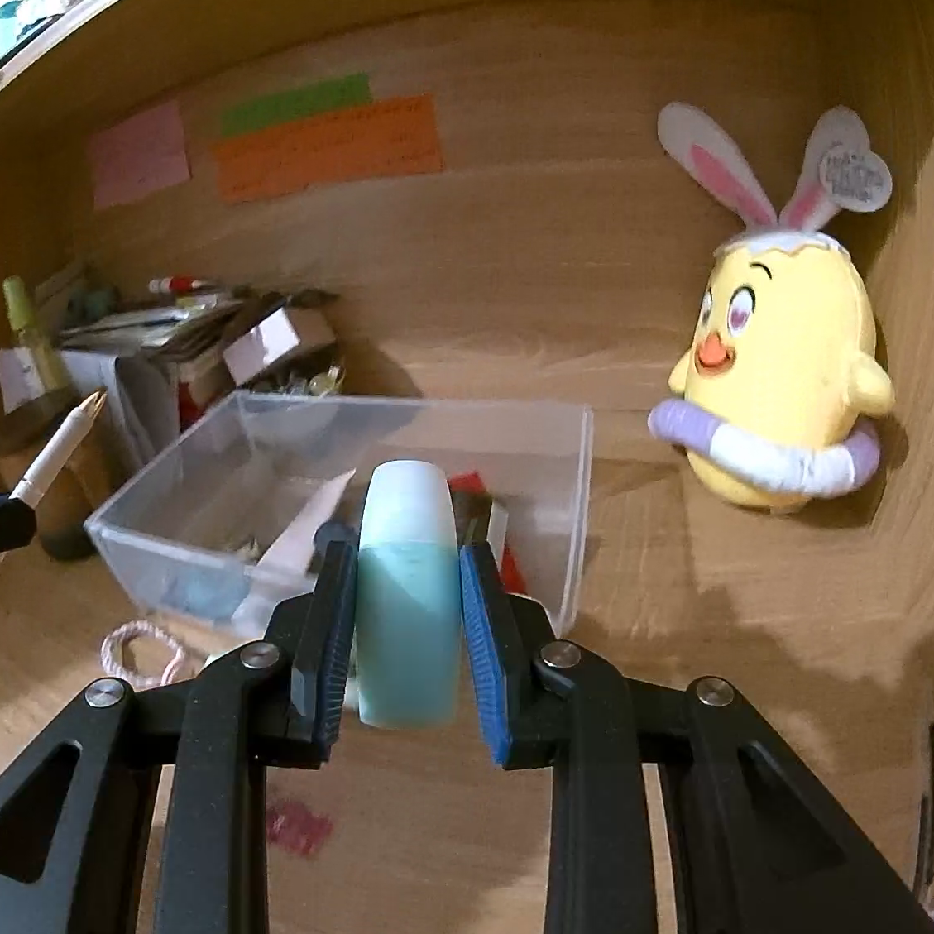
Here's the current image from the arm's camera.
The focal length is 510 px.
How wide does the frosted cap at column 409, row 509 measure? Roughly 2.3 cm.
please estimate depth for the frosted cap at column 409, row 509 Roughly 12.8 cm.
